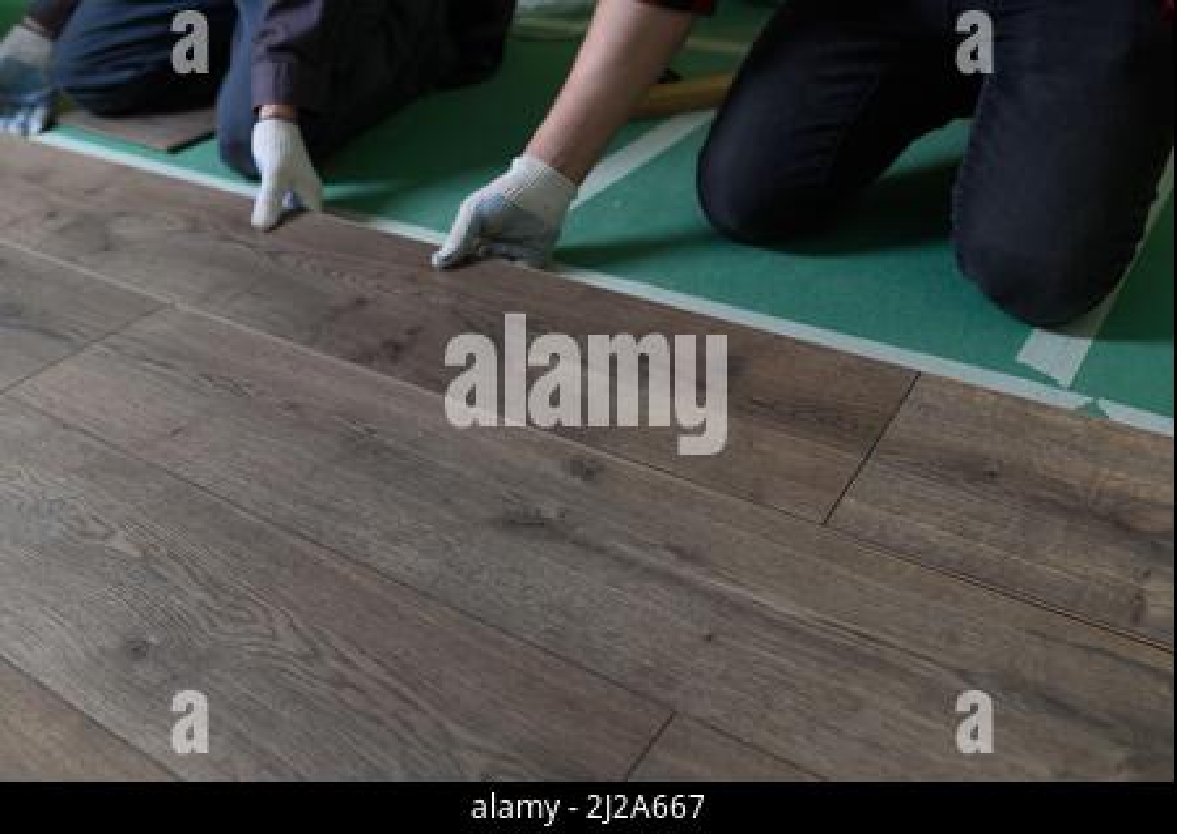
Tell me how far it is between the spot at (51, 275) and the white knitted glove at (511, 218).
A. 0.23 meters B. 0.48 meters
B
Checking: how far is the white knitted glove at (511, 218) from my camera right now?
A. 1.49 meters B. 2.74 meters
A
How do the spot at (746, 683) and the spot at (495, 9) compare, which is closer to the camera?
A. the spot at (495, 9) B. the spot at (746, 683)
B
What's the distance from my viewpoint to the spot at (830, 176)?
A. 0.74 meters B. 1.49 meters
B
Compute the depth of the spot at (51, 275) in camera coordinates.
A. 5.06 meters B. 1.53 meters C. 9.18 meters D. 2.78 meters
B
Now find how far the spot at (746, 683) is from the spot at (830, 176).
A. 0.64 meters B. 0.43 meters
A
